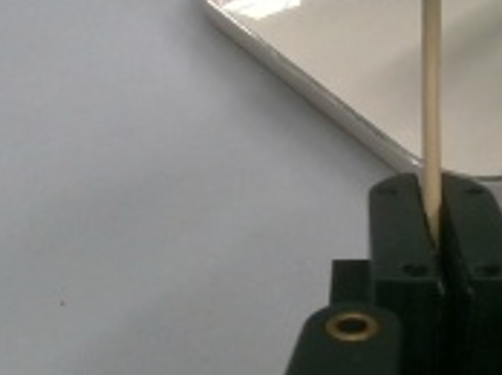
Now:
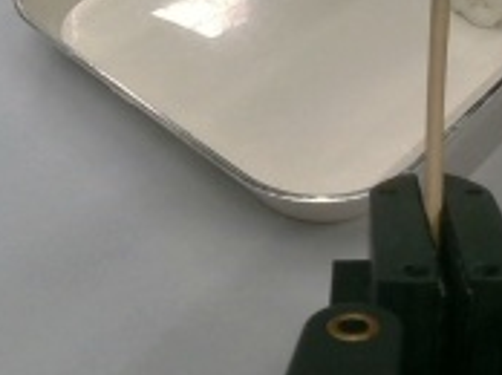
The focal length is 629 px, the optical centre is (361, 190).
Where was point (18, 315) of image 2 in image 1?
[189, 253]
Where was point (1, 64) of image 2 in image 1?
[158, 27]
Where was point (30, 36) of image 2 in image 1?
[182, 4]
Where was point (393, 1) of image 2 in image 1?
out of view
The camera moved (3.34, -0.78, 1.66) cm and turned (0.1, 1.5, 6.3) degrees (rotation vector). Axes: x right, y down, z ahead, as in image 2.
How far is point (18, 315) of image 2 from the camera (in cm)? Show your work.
Same point in image 1: (189, 253)
Lens distortion: small
With the camera's turn undone = (189, 253) rotated by (-0.1, -1.5, -6.3) degrees = (179, 274)
Shift in x = 179 - 18 = 161 px
Pixels from centre = 179 - 361 = -182 px
Depth = (focal length * move right - pixels from centre * move ahead) / shift = (629 * 3.34 - (-182) * 1.66) / 161 = (2100.86 - (-302.12)) / 161 = 2402.98 / 161 = 14.9 cm
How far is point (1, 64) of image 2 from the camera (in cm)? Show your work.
Same point in image 1: (158, 27)
Lens distortion: small
With the camera's turn undone = (158, 27) rotated by (-0.1, -1.5, -6.3) degrees = (123, 51)
Shift in x = 123 - 1 = 122 px
Pixels from centre = 123 - 361 = -238 px
Depth = (focal length * move right - pixels from centre * move ahead) / shift = (629 * 3.34 - (-238) * 1.66) / 122 = (2100.86 - (-395.08)) / 122 = 2495.94 / 122 = 20.5 cm
